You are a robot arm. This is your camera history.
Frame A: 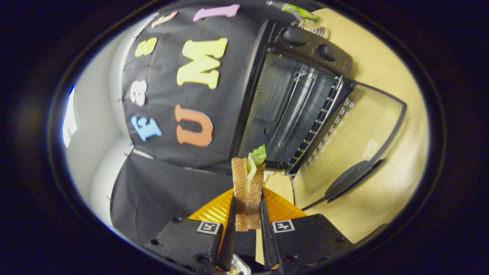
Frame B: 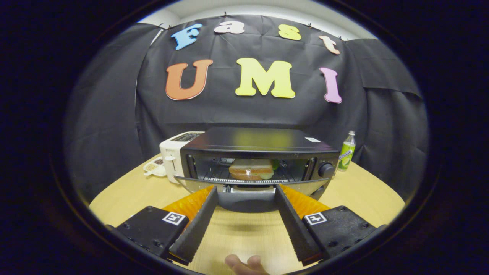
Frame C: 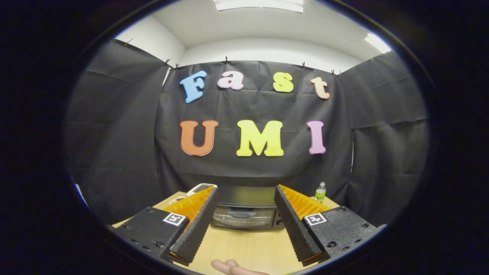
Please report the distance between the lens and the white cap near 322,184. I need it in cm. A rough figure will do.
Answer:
about 56 cm
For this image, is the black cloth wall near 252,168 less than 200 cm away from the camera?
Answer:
yes
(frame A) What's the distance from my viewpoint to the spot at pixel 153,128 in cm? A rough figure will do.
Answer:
about 85 cm
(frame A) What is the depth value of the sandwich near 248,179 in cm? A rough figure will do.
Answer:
about 12 cm
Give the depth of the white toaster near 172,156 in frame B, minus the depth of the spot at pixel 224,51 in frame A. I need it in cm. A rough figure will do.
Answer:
-15 cm
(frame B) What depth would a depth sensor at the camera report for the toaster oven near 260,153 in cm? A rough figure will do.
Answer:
about 21 cm
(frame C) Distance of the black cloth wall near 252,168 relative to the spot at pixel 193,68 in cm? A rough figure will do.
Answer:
about 132 cm
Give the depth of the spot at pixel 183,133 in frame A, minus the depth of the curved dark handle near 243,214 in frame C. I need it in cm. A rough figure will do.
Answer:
43 cm
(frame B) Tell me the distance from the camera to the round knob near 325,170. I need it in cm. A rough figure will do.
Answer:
about 21 cm
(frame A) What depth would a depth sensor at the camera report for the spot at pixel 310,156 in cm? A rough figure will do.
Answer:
about 27 cm
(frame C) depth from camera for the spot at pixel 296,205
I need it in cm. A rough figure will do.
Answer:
about 9 cm
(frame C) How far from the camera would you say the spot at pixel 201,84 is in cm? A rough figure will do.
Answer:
about 101 cm
